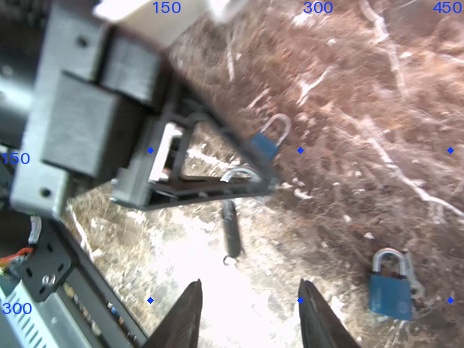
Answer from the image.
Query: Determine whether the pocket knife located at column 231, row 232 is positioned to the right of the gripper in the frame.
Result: No
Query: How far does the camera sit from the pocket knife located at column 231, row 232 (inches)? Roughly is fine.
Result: Roughly 10 inches.
